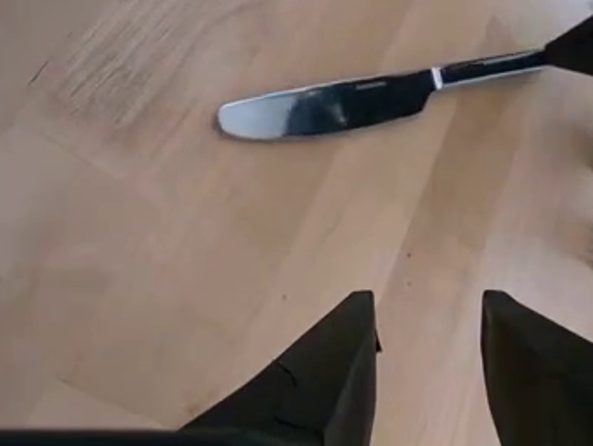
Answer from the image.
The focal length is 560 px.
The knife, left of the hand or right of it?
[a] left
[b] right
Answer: a
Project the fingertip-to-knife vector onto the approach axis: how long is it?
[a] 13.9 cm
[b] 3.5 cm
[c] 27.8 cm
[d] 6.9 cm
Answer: a
